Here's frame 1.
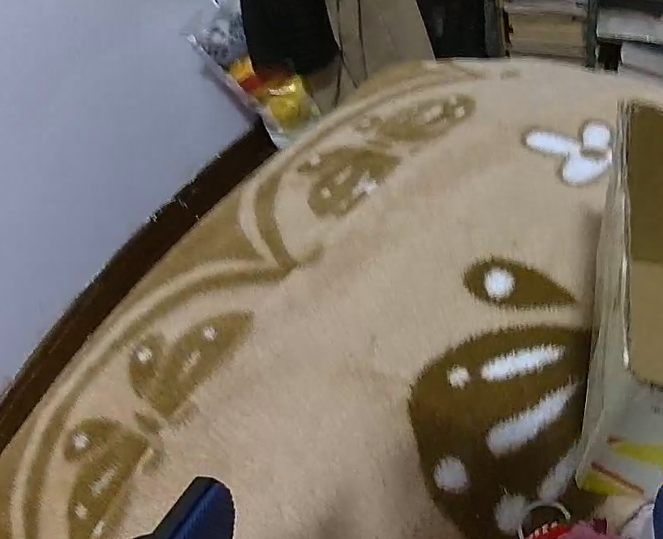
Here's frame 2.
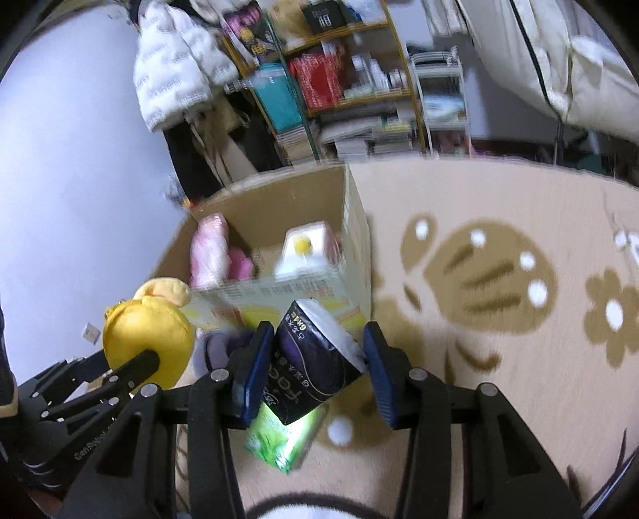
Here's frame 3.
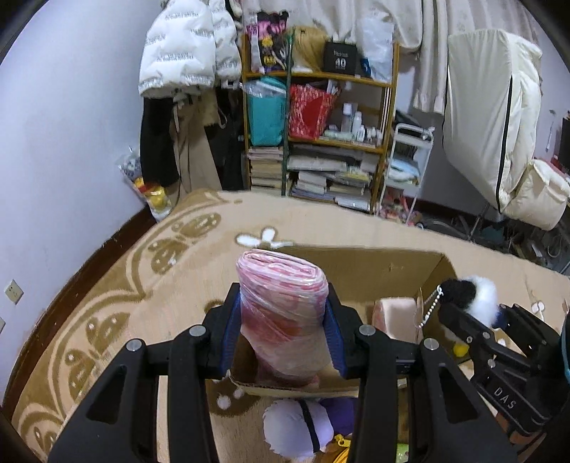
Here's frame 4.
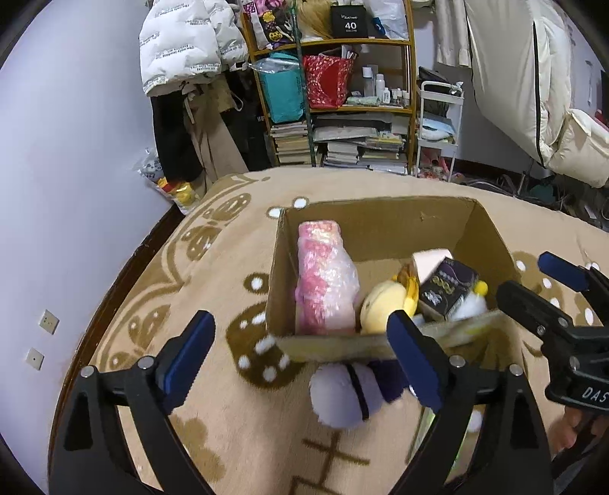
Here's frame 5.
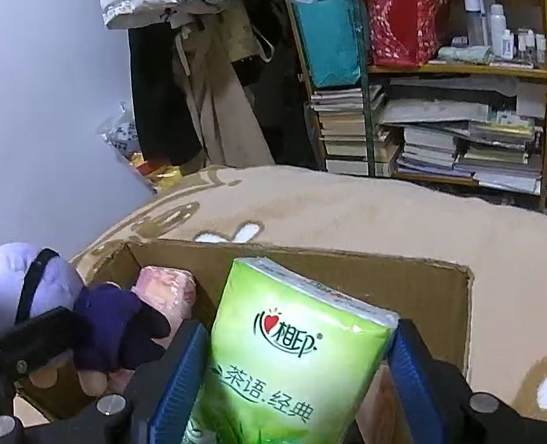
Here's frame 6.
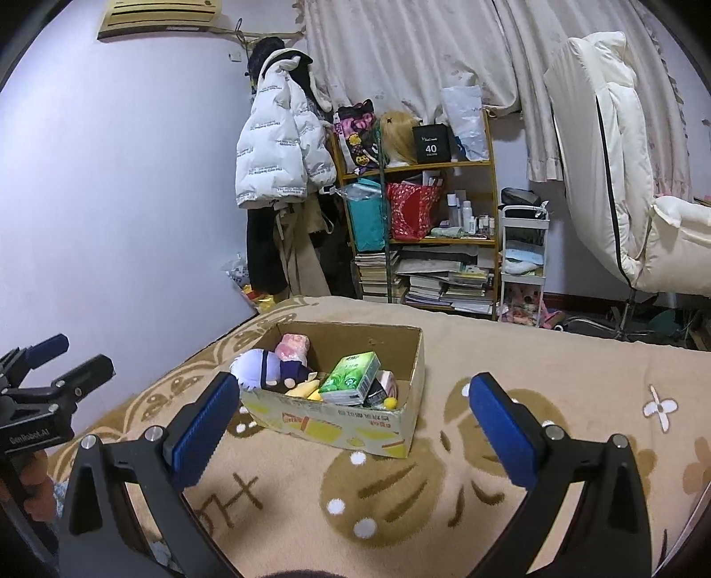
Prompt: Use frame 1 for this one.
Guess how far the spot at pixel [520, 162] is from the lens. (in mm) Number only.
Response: 338

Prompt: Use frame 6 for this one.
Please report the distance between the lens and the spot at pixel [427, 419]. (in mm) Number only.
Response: 348

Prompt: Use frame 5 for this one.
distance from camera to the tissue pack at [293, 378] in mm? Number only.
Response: 103

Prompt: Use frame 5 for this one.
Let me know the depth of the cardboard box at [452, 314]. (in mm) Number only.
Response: 196

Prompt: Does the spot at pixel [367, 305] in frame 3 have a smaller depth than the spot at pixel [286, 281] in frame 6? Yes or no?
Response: yes

